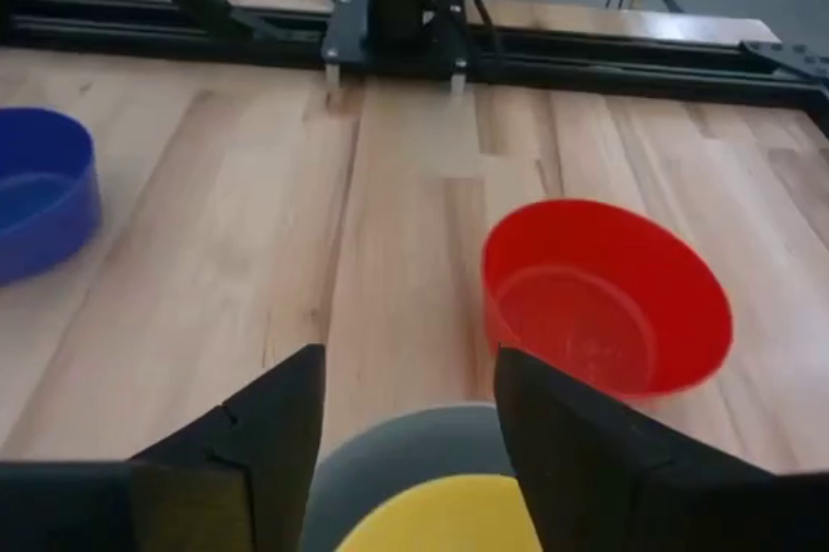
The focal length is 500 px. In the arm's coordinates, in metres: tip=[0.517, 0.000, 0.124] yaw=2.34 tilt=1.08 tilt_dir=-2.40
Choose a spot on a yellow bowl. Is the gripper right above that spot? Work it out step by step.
Yellow bowl: pixel (461, 512)
Going straight down, the gripper lands at: (394, 483)
Offset right in the image ≈ 0.023 m
Offset up in the image ≈ -0.008 m
Image right, in the arm's axes = (cos(yaw), sin(yaw)) = (cos(2.34), sin(2.34)) = (-0.696, 0.718)
Image up, in the arm's axes = (-sin(yaw), cos(yaw)) = (-0.718, -0.696)
Move = offset right × image right + offset up × image up = 0.023 × (-0.696, 0.718) + (-0.008) × (-0.718, -0.696) = (-0.010, 0.022) m
Goal = tip + move = (0.517, 0.000) + (-0.010, 0.022) = (0.507, 0.022) m
Length of the move = √((-0.010)² + 0.022²) = 0.024 m
Lined up (within 0.02 m)? 0.024 ≥ 0.02, so no
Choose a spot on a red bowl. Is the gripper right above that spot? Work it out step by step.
Red bowl: pixel (604, 298)
Going straight down, the gripper lands at: (394, 483)
Offset right in the image ≈ 0.128 m
Offset up in the image ≈ 0.122 m
Image right, in the arm's axes = (cos(yaw), sin(yaw)) = (cos(2.34), sin(2.34)) = (-0.696, 0.718)
Image up, in the arm's axes = (-sin(yaw), cos(yaw)) = (-0.718, -0.696)
Move = offset right × image right + offset up × image up = 0.128 × (-0.696, 0.718) + 0.122 × (-0.718, -0.696) = (-0.177, 0.007) m
Goal = tip + move = (0.517, 0.000) + (-0.177, 0.007) = (0.340, 0.007) m
Length of the move = √((-0.177)² + 0.007²) = 0.177 m
Lined up (within 0.02 m)? 0.177 ≥ 0.02, so no
